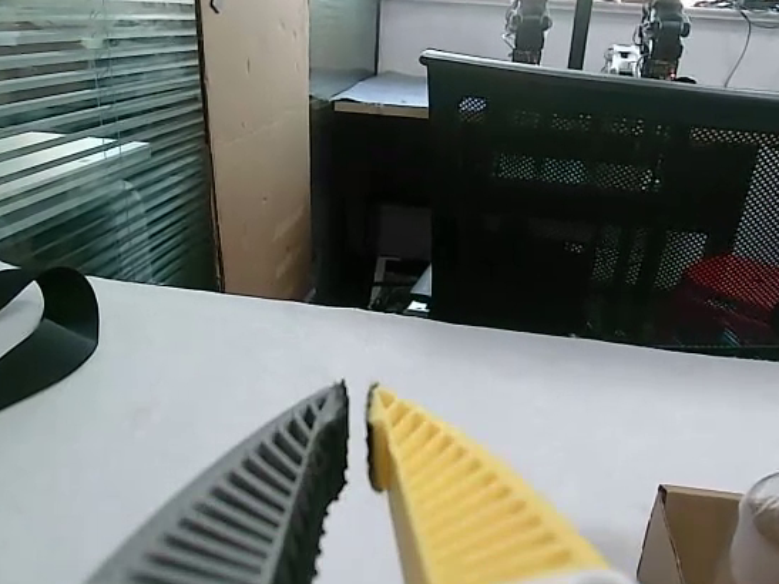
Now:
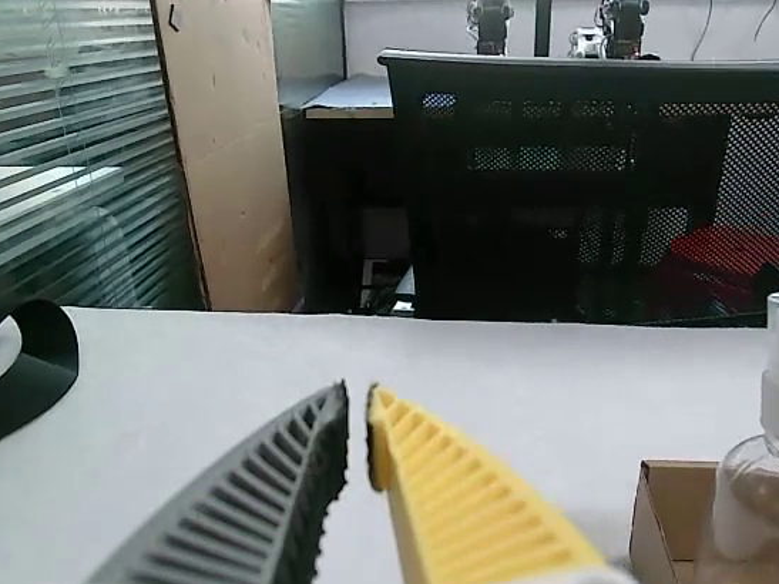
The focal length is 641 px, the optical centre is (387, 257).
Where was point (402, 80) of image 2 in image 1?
[440, 81]
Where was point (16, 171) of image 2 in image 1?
[47, 138]
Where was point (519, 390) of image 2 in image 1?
[533, 403]
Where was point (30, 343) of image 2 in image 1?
[52, 310]
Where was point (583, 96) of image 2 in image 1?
[619, 113]
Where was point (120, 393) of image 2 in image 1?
[137, 368]
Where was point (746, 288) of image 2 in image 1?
[763, 321]
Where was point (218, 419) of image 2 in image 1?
[232, 402]
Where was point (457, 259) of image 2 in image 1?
[476, 265]
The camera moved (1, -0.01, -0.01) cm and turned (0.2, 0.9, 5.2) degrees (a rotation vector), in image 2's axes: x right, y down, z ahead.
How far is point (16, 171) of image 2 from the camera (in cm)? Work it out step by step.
Match in image 1: (47, 138)
Lens distortion: small
Without the rotation = (47, 138) rotated by (-0.2, -0.9, -5.2) degrees = (25, 171)
Shift in x = 25 - 16 = 9 px, too small to triangulate
Estimated depth ≈ 66.4 cm
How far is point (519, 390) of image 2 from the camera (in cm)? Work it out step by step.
Match in image 1: (533, 403)
Lens distortion: small
Without the rotation = (533, 403) rotated by (-0.2, -0.9, -5.2) degrees = (535, 391)
Shift in x = 535 - 519 = 16 px
Pixels from centre = 535 - 387 = 148 px
Depth = (focal length * move right - pixels from centre * move ahead) / shift = (641 * 1 - 148 * (-0.01)) / 16 = (641 - (-1.48)) / 16 = 642.48 / 16 = 40.2 cm
